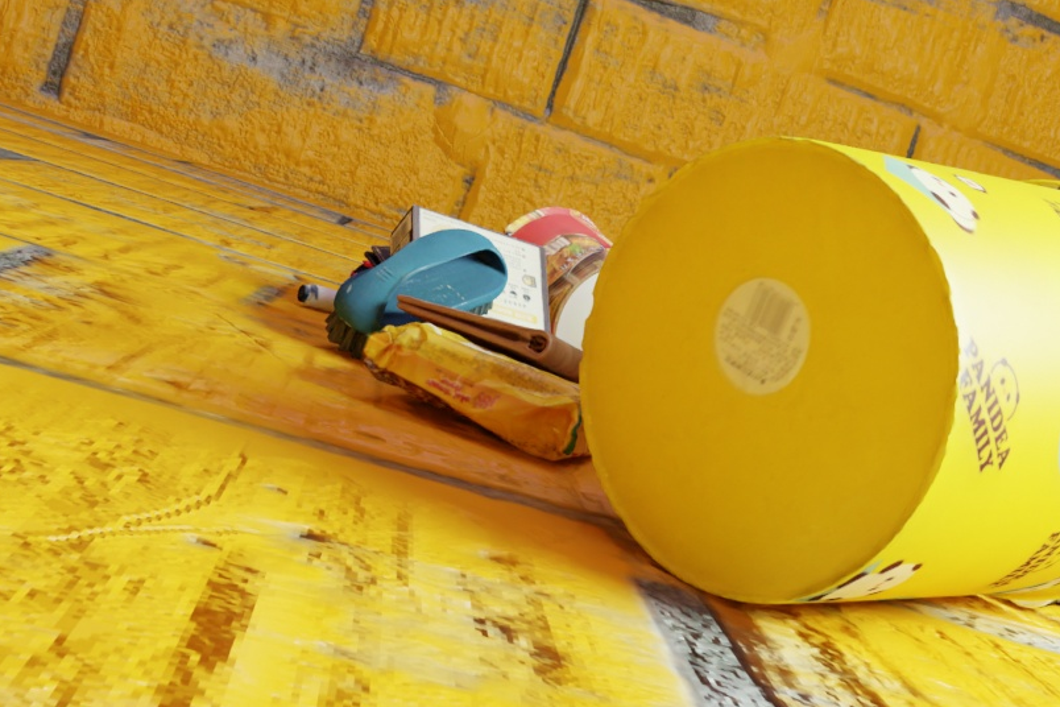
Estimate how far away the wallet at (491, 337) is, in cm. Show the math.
Opposite edges: (400, 295), (580, 367)
Physical span: about 11.9 cm
Span in pixels = sqrt((580 - 400)^2 + (367 - 295)^2) = 194 px
Focal length: about 1210 px
Depth = focal length * physical span / span in pixels = 1210 * 11.9 / 194 = 74.2 cm
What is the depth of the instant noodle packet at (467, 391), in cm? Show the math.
Opposite edges: (364, 349), (586, 440)
Physical span: about 13.2 cm
Span in pixels = sqrt((586 - 364)^2 + (440 - 349)^2) = 240 px
Depth = focal length * physical span / span in pixels = 1210 * 13.2 / 240 = 66.5 cm
